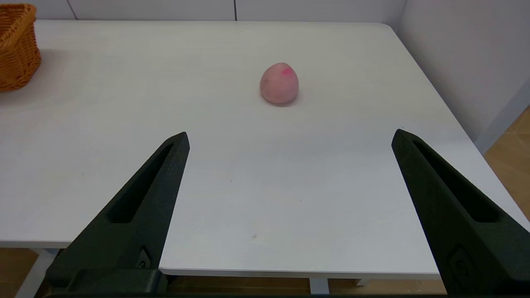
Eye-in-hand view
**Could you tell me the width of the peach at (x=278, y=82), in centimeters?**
Around 5.9 centimeters

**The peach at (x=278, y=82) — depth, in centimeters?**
Around 38.9 centimeters

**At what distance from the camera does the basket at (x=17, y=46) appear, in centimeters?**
Around 43.3 centimeters

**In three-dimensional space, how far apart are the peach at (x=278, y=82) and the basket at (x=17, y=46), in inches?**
Around 17.0 inches

